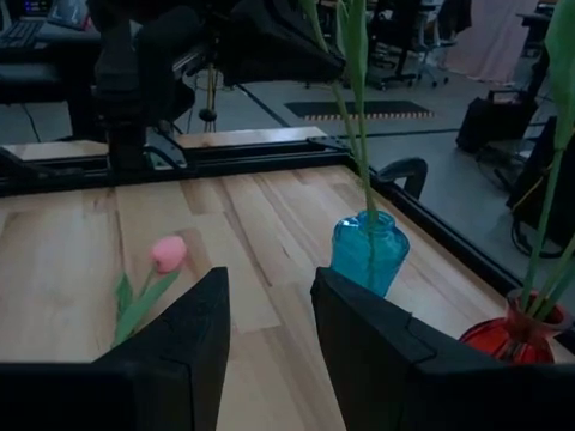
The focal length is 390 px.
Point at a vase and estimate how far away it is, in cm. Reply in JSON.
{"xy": [350, 261], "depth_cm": 36.0}
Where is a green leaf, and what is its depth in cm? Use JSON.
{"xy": [140, 307], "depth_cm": 35.6}
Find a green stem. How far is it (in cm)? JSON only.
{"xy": [561, 150], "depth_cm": 24.4}
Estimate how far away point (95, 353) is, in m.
0.325
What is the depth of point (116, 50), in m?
0.494
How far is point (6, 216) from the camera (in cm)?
48.3
